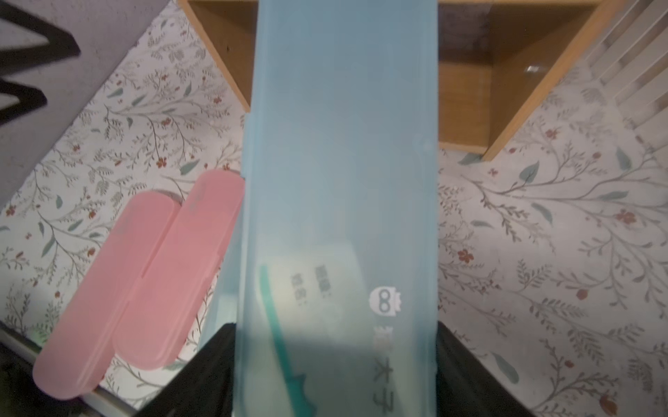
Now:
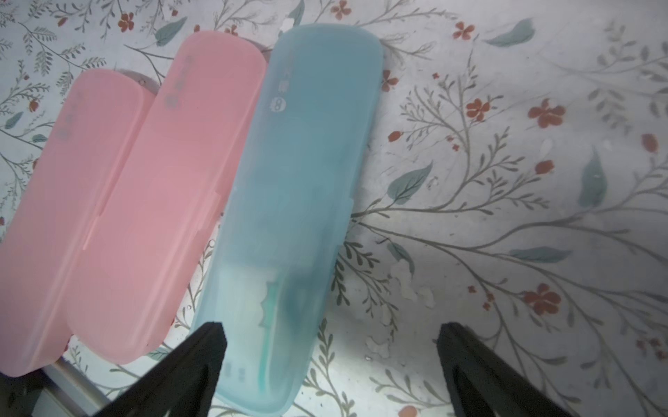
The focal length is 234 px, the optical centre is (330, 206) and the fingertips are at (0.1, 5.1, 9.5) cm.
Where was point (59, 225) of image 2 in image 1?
[113, 288]
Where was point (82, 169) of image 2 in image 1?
[132, 252]
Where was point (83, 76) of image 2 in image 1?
[135, 197]
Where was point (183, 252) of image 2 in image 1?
[195, 294]
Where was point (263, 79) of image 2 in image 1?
[244, 193]
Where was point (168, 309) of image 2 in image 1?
[183, 332]
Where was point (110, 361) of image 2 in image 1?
[139, 376]
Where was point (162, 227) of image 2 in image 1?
[183, 279]
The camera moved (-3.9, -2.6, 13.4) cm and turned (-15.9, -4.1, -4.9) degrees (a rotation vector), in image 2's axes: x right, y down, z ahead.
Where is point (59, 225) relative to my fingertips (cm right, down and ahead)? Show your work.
Same point in image 1: (113, 288)
Lens distortion: small
Corrected for the turn = (113, 288) rotated by (15.9, 4.1, 4.9) degrees = (148, 201)
Shift in x = 148 - 59 = 89 px
Pixels from centre = 148 - 330 = -182 px
Depth = (focal length × move right - pixels from centre × move ahead) / shift = (234 × (-3.9) - (-182) × 13.4) / 89 = (-912.6 - (-2438.8)) / 89 = 1526.2 / 89 = 17.1 cm
Right of the camera = (x - centre x) × depth / focal length = (59 - 330) × 17.1 / 234 = -19.8 cm
Down from the camera = (y - centre y) × depth / focal length = (225 - 206) × 17.1 / 234 = 1.4 cm
From the fingertips = (right, down, depth) - fingertips = (-19.8, 1.4, 17.1) - (0.1, 5.1, 9.5) = (-19.9, -3.7, 7.6) cm
Between the fingers? no
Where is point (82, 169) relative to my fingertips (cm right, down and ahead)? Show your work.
Same point in image 1: (132, 252)
Lens distortion: small
Corrected for the turn = (132, 252) rotated by (15.9, 4.1, 4.9) degrees = (160, 170)
Shift in x = 160 - 82 = 78 px
Pixels from centre = 160 - 330 = -170 px
Depth = (focal length × move right - pixels from centre × move ahead) / shift = (234 × (-3.9) - (-170) × 13.4) / 78 = (-912.6 - (-2278)) / 78 = 1365.4 / 78 = 17.5 cm
Right of the camera ≈ -18.6 cm
Down from the camera ≈ -2.5 cm
From the fingertips = (right, down, depth) - fingertips = (-18.6, -2.5, 17.5) - (0.1, 5.1, 9.5) = (-18.7, -7.6, 8.0) cm
Between the fingers? no
